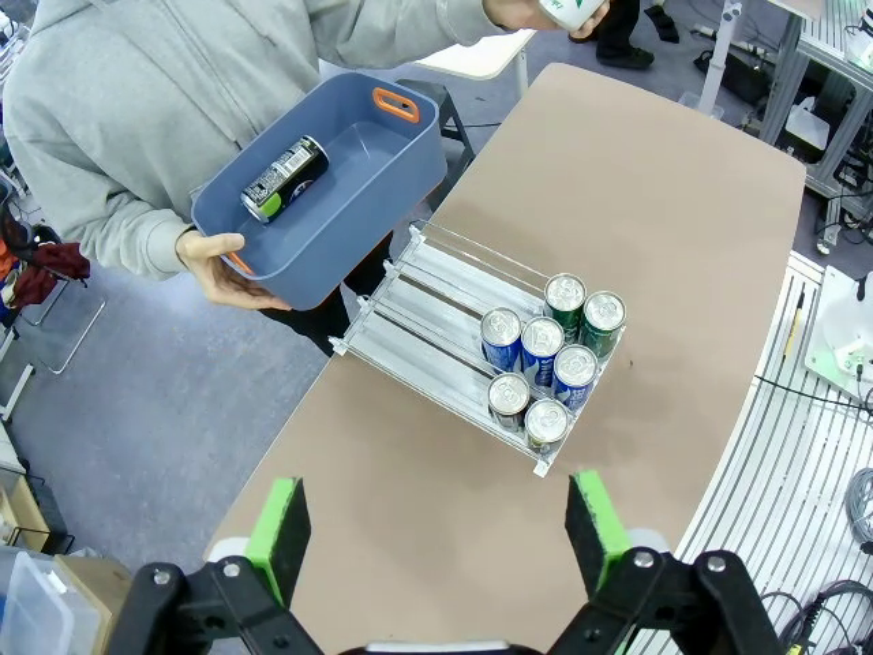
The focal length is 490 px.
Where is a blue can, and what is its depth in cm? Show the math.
Location: (501, 324)
Endpoints: (482, 340), (520, 340)
Apparent span = 520 - 482 = 38 px
Actual span ~ 4.6 cm
Distance = focal length * actual span / apparent span = 490 * 4.6 / 38 = 59.3 cm
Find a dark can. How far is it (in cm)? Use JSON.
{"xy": [304, 163], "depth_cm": 55.8}
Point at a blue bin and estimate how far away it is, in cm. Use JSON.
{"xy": [377, 128], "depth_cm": 62.0}
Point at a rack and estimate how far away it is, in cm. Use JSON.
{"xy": [413, 330], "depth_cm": 75.7}
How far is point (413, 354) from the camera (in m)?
0.743
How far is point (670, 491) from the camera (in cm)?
60.5
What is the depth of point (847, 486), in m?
0.640
